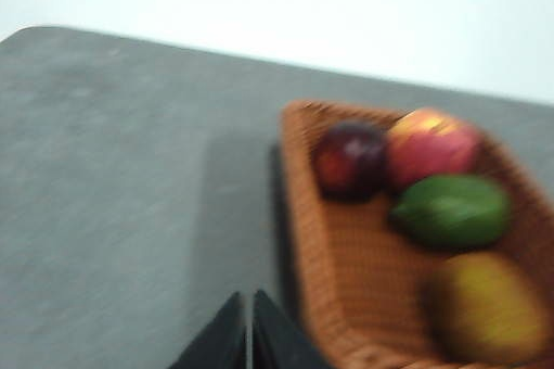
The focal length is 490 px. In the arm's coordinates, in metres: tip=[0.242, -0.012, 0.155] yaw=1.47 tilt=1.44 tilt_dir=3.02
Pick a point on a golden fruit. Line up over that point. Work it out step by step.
Golden fruit: at (488, 308)
Going straight down, the gripper lands: below the image
Gap right in the image ≈ 0.140 m
Gap up in the image ≈ 0.109 m
Image right, in the arm's axes = (cos(yaw), sin(yaw)) = (cos(1.47), sin(1.47)) = (0.101, 0.995)
Image up, in the arm's axes = (-sin(yaw), cos(yaw)) = (-0.995, 0.101)
Move = gap right × image right + gap up × image up = 0.140 × (0.101, 0.995) + 0.109 × (-0.995, 0.101) = (-0.094, 0.150) m
Target = tip + move = (0.242, -0.012) + (-0.094, 0.150) = (0.148, 0.138) m
Distance to move = √((-0.094)² + 0.150²) = 0.177 m
Lined up to begin with (within 0.02 m)? 0.177 ≥ 0.02, so no
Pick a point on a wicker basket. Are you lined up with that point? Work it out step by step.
Wicker basket: at (351, 284)
Going straight down, the gripper lands: below the image
Gap right in the image ≈ 0.084 m
Gap up in the image ≈ 0.162 m
Image right, in the arm's axes = (cos(yaw), sin(yaw)) = (cos(1.47), sin(1.47)) = (0.101, 0.995)
Image up, in the arm's axes = (-sin(yaw), cos(yaw)) = (-0.995, 0.101)
Move = gap right × image right + gap up × image up = 0.084 × (0.101, 0.995) + 0.162 × (-0.995, 0.101) = (-0.153, 0.100) m
Target = tip + move = (0.242, -0.012) + (-0.153, 0.100) = (0.089, 0.088) m
Distance to move = √((-0.153)² + 0.100²) = 0.183 m
Lined up (within 0.02 m)? 0.183 ≥ 0.02, so no
